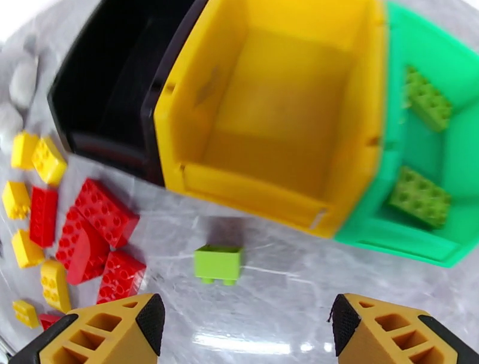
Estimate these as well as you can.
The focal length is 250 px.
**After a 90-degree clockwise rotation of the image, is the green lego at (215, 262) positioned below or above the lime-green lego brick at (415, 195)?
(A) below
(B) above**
B

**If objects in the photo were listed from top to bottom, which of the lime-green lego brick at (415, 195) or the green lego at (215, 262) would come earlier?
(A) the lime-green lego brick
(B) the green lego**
A

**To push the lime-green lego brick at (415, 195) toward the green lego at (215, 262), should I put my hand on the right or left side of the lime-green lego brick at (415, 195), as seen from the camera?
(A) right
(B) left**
A

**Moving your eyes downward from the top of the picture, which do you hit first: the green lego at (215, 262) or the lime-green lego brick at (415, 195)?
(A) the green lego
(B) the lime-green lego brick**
B

